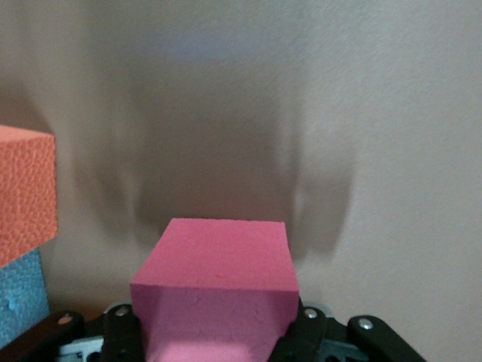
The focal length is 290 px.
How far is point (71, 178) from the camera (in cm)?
15.9
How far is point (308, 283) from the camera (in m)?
0.161
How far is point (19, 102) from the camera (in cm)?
15.1
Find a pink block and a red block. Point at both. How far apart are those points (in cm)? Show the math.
Pink block: at (215, 290), depth ~ 9.8 cm
Red block: at (27, 151), depth ~ 13.8 cm
Difference across the image ~ 10.7 cm
Depth difference = 13.8 - 9.8 = 4.0 cm
Straight-line distance = sqrt(difference across the image**2 + depth difference**2) = sqrt(10.7**2 + 4.0**2) = 11.4 cm
